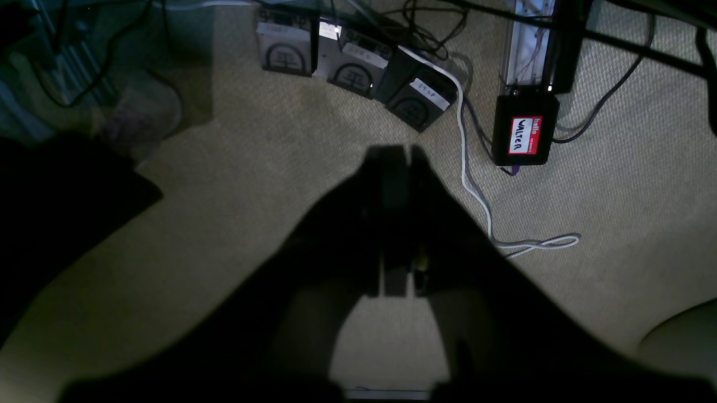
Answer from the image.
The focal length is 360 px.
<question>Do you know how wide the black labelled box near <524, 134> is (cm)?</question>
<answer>The black labelled box near <524, 134> measures 11 cm across.</answer>
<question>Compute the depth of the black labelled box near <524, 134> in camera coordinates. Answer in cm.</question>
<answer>The depth of the black labelled box near <524, 134> is 67 cm.</answer>
